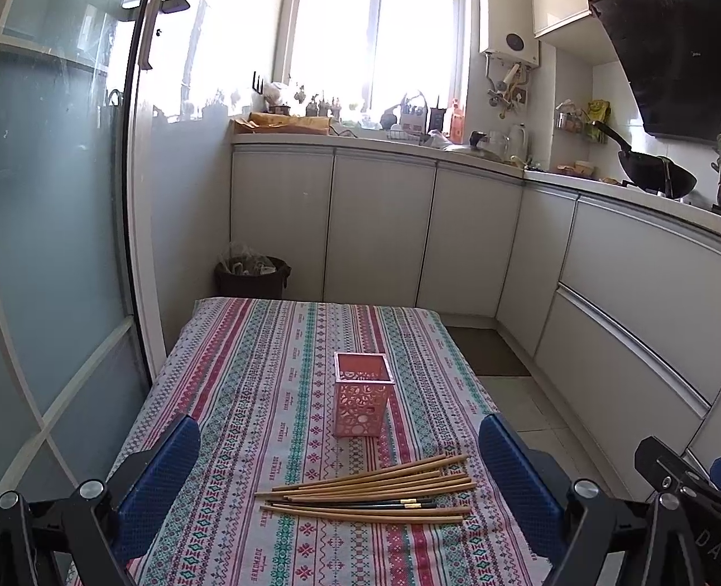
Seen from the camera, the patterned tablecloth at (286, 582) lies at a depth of 24.7 centimetres.
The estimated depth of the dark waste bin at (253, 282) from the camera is 114.8 centimetres.
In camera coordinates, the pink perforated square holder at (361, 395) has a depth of 45.2 centimetres.
